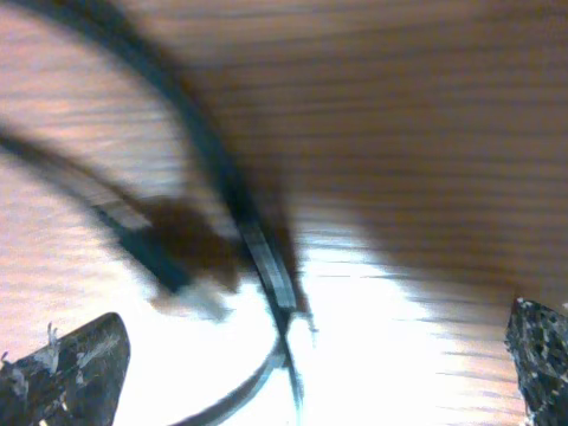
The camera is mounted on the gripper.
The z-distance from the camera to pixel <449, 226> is 0.087 m.
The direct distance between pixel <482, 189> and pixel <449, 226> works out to 0.011 m.
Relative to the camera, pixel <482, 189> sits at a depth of 0.083 m.
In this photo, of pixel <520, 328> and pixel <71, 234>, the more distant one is pixel <71, 234>.
